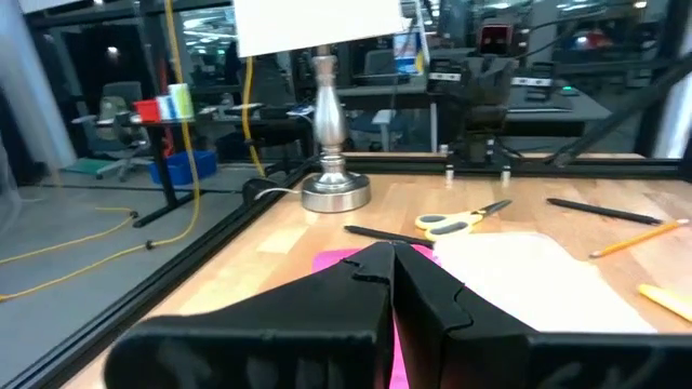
> Cutting the print down the middle and keeping only the right piece, would you still have most of the yellow pen @ (664, 297)?
Yes
> Suppose I rotate this shot 90° clockwise to make it portrait. Will the black pen @ (357, 230) sit higher or lower in the frame than the yellow pen @ (664, 297)?
Higher
> Suppose scene points in front of the lens get negative z values. Which object's z is the minimum of the two, the yellow pen @ (664, 297) or the black pen @ (357, 230)?
The black pen
> Discarding the one that sits lower in the picture, which of the black pen @ (357, 230) or the yellow pen @ (664, 297) is kept?
The black pen
